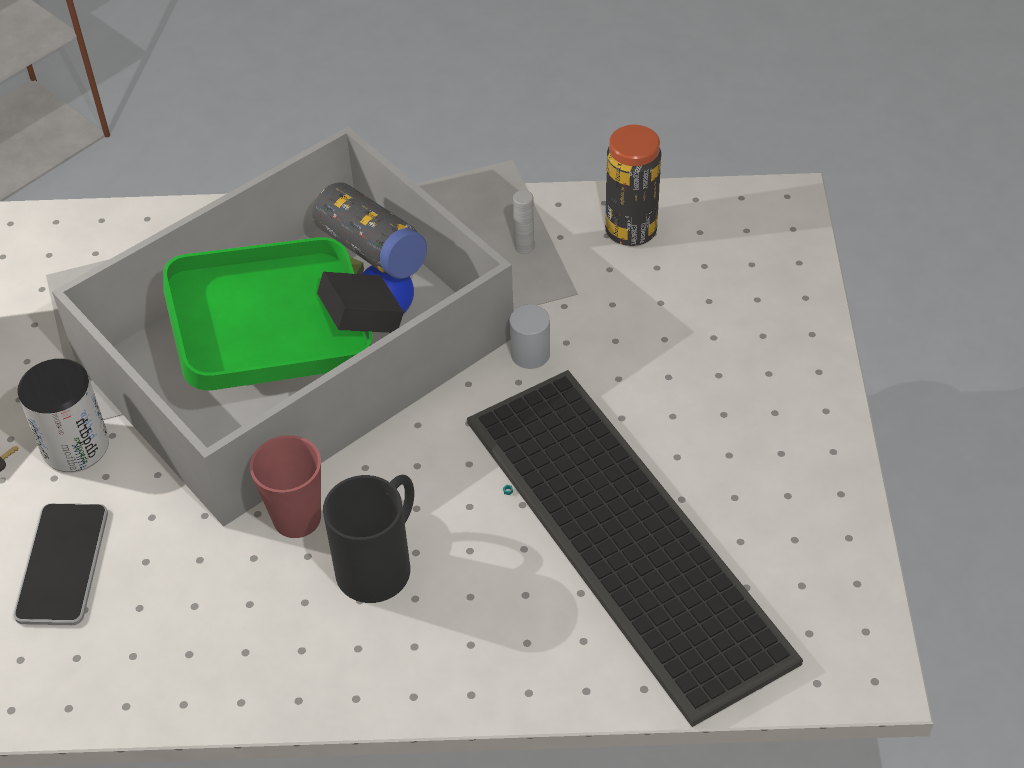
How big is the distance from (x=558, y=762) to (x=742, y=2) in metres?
1.78

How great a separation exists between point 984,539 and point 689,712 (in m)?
1.21

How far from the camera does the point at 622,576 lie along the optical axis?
67.41 inches

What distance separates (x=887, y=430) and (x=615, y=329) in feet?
3.33

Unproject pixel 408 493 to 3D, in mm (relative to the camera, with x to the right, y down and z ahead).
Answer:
(-106, 112, 1731)

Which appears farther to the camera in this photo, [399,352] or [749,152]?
[749,152]

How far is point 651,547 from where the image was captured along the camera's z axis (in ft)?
5.69

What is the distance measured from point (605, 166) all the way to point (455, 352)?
1431 millimetres

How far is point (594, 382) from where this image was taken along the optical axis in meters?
1.90

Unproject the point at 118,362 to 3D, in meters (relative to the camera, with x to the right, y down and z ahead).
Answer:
(-0.411, -0.022, 1.773)

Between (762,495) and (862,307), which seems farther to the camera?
(862,307)

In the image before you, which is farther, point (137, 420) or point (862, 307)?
point (862, 307)

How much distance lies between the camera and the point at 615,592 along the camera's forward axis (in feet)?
5.58

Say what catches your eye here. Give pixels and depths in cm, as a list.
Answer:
- tray (257,313): 184.6 cm
- mug (376,555): 165.7 cm

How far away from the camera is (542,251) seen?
202.6 centimetres

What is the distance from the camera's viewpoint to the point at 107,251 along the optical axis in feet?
6.71

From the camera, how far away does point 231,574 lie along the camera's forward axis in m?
1.75

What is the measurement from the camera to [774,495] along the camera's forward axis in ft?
5.88
